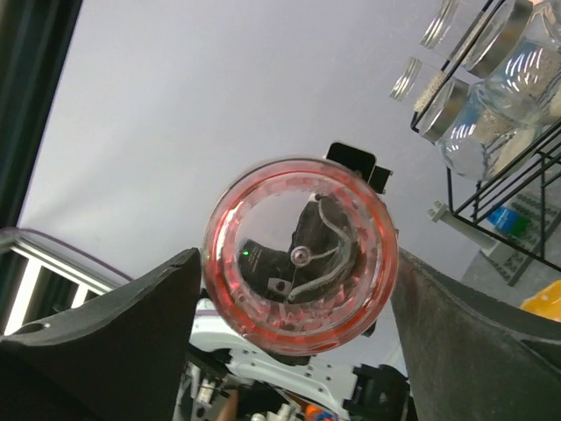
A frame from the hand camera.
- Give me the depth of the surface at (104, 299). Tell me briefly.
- 95 mm, roughly.
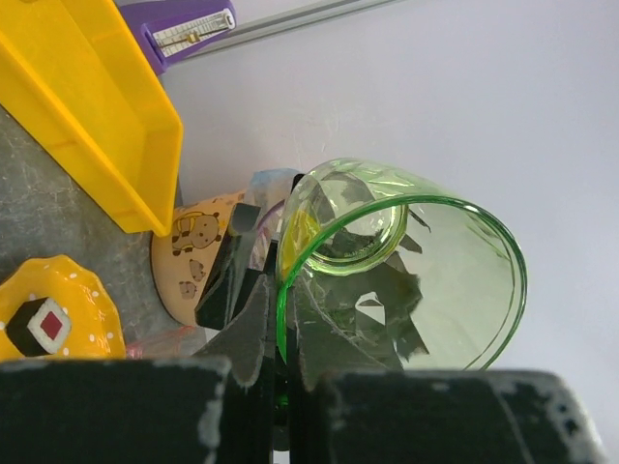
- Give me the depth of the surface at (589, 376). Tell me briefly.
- 761 mm, roughly.
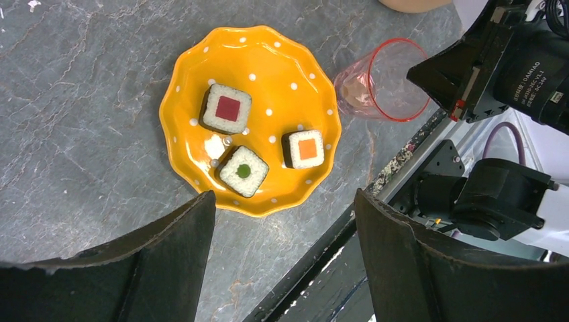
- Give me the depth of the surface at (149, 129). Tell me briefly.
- 274 mm, roughly.
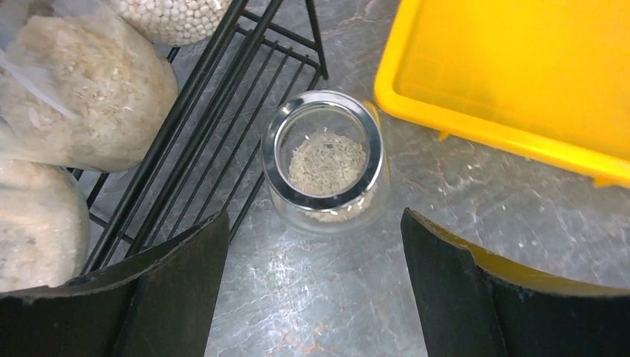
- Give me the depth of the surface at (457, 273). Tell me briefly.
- 91 mm, roughly.
